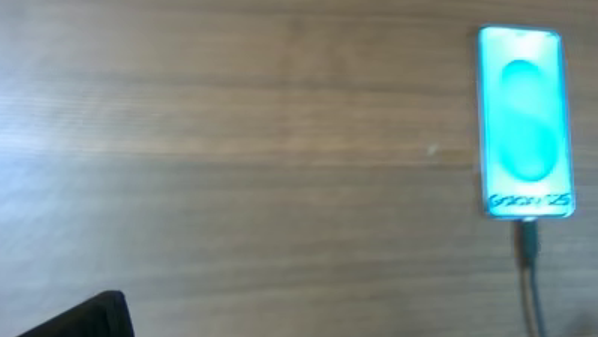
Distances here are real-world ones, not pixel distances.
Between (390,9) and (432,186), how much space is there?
13.5cm

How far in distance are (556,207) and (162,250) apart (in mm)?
275

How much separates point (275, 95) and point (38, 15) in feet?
0.510

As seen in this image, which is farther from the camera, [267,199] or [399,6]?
[399,6]

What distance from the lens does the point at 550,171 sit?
341 millimetres

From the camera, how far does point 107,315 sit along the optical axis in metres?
0.093

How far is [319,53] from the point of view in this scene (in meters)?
0.344

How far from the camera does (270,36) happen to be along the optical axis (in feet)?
1.121

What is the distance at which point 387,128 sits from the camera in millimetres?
342

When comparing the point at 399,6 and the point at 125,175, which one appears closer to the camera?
the point at 125,175

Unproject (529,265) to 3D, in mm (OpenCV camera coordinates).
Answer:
(169, 72, 339)

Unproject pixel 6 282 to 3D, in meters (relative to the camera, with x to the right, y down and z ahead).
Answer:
(-0.166, 0.065, 0.310)

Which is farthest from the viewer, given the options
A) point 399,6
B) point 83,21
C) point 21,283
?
point 399,6

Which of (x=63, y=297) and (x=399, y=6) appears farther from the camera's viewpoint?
(x=399, y=6)

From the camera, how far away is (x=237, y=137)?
0.331 meters

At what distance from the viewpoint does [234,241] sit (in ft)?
1.063

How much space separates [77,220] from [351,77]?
197 mm

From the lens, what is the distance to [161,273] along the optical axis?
0.318 meters

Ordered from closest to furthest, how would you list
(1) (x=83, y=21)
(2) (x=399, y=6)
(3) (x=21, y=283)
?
1. (3) (x=21, y=283)
2. (1) (x=83, y=21)
3. (2) (x=399, y=6)

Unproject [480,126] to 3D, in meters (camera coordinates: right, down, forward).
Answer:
(0.136, -0.031, 0.349)

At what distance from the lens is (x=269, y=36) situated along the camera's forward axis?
13.45 inches

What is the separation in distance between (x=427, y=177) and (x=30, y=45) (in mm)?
272

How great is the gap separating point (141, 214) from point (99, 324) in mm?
239
